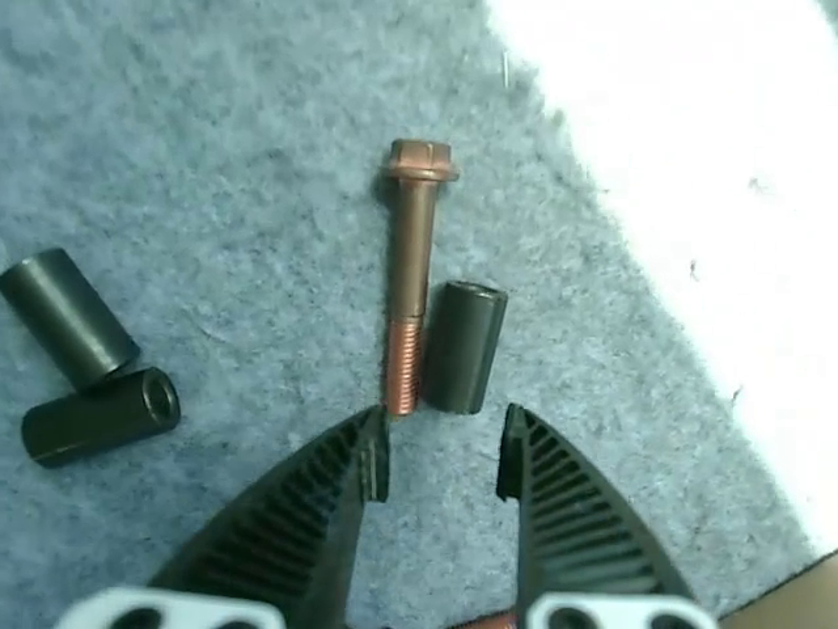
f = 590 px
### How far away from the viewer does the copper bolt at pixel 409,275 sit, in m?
Roughly 0.159 metres.

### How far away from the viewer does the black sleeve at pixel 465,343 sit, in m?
Roughly 0.157 metres.

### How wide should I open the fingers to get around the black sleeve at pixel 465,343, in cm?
About 1.9 centimetres.

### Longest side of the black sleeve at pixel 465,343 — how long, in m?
Around 0.036 metres, longest side.

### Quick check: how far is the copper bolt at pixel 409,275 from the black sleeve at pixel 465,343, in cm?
approx 2.4 centimetres

